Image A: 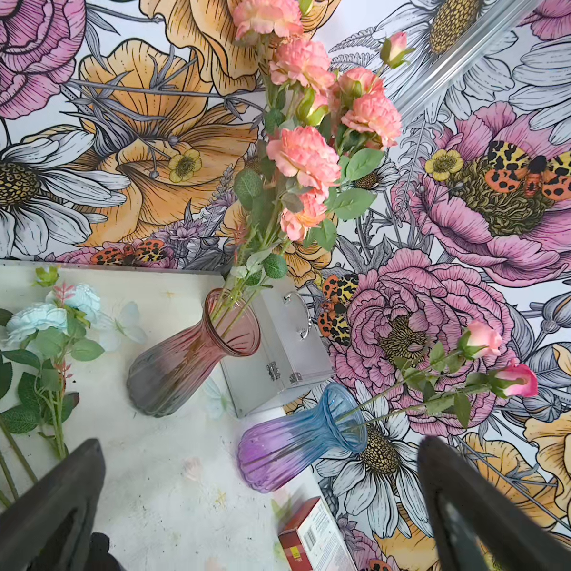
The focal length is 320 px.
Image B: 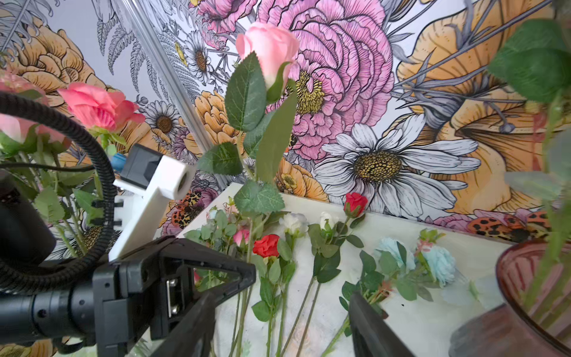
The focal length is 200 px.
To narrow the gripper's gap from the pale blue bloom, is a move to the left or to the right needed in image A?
left
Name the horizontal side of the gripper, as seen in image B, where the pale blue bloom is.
right
